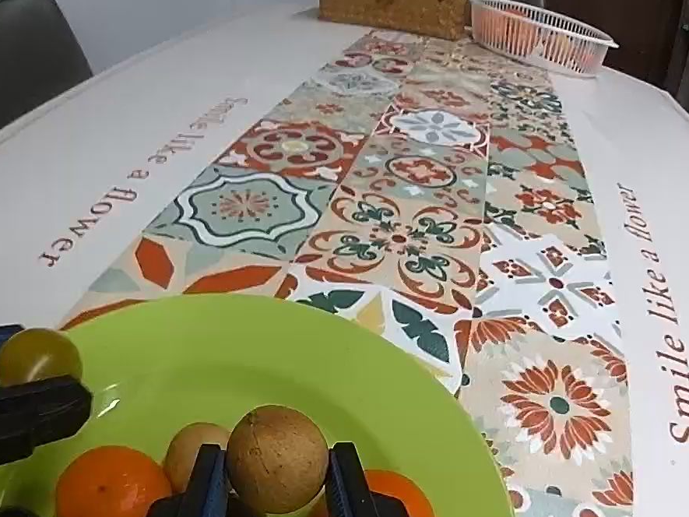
Can you tell whether the round brown fruit near (275, 451) is broader than 0.01 m? (yes/no) Yes
Which is closer to where the photo was taken from, the green plate near (167, 364) or the round brown fruit near (275, 451)? The round brown fruit
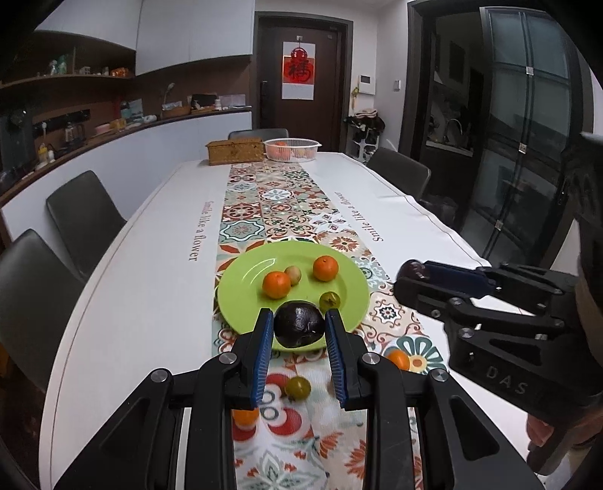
Can you tell whether the orange near (325, 267) is broader than 0.076 m? (yes/no) No
Which is closer to where the photo was taken from, the green plate near (241, 296) or the wicker box near (244, 150)? The green plate
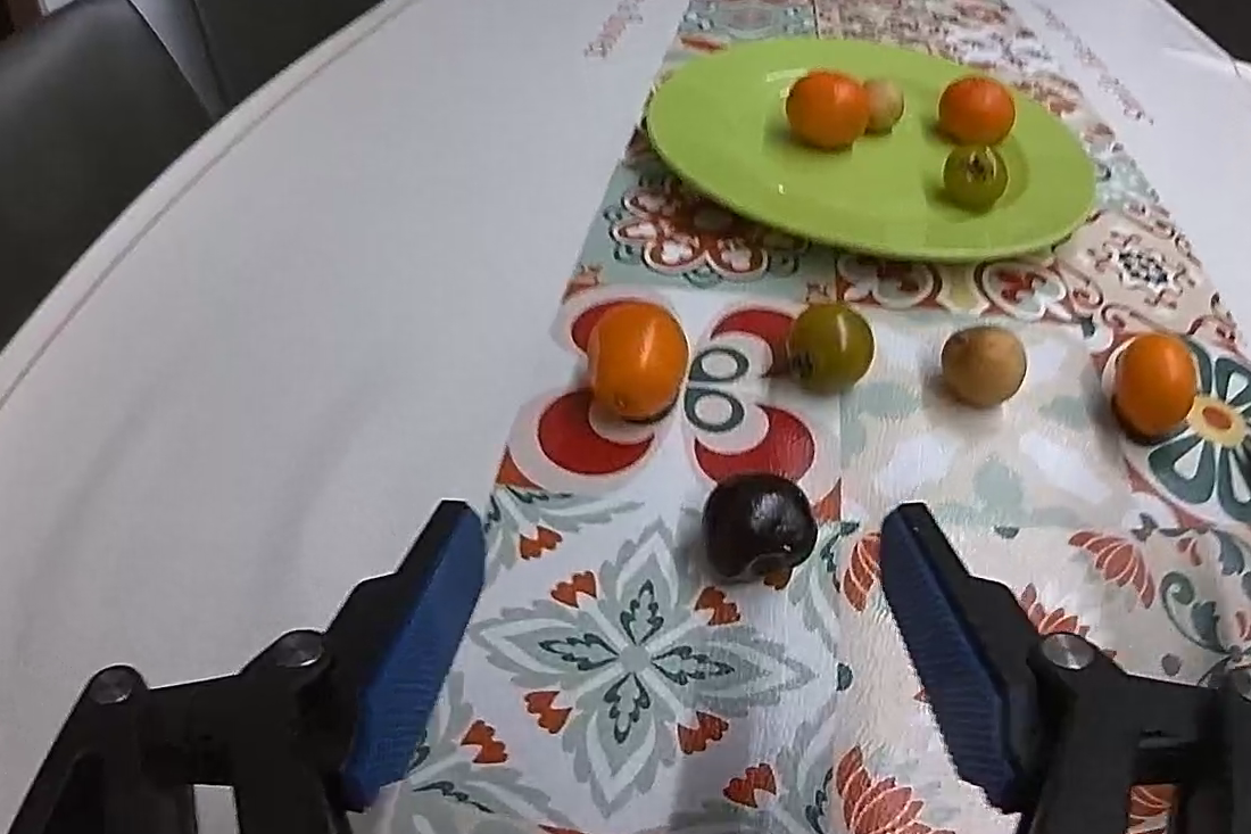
Which is closer to where the photo was taken from, the green plate near (718, 125) or the small tan round fruit near (983, 362)? The small tan round fruit
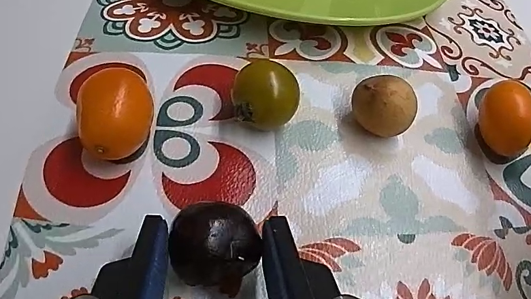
Which is closer to where the photo was taken from, the dark purple round fruit near (217, 244) or the green fruit near (266, 90)? The dark purple round fruit
